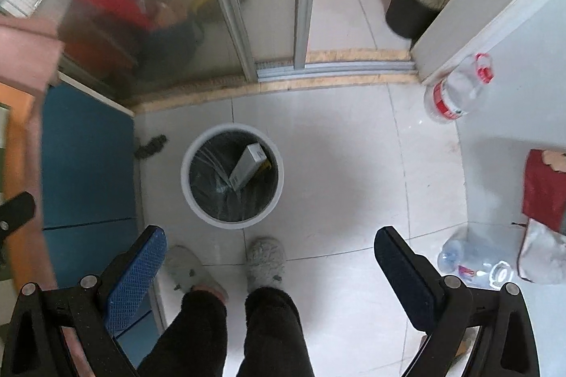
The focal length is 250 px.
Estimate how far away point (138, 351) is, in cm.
52.7
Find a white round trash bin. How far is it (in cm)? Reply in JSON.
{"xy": [191, 201], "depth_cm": 58.4}
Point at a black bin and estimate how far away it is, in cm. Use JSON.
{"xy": [409, 7], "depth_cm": 69.7}
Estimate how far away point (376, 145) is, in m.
0.83
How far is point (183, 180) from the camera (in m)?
0.59
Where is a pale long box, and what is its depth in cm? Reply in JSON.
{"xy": [246, 166], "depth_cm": 63.5}
